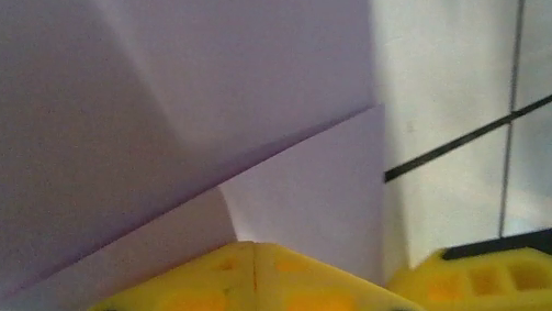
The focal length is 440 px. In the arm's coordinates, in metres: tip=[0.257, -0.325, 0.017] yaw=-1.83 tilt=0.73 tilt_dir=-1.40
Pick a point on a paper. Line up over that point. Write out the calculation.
Paper: at (146, 37)
Where the gripper would land: (228, 252)
Error right in the picture ≈ -0.019 m
Error up in the picture ≈ 0.049 m
Picture right, in the arm's axes = (cos(yaw), sin(yaw)) = (cos(-1.83), sin(-1.83)) = (-0.256, -0.967)
Picture up, in the arm's axes = (-sin(yaw), cos(yaw)) = (0.967, -0.256)
Move = error right × picture right + error up × picture up = -0.019 × (-0.256, -0.967) + 0.049 × (0.967, -0.256) = (0.052, 0.006) m
Goal = tip + move = (0.257, -0.325) + (0.052, 0.006) = (0.309, -0.319) m
Distance to move = √(0.052² + 0.006²) = 0.052 m
Lined up before the move (within 0.02 m)? 0.052 ≥ 0.02, so no
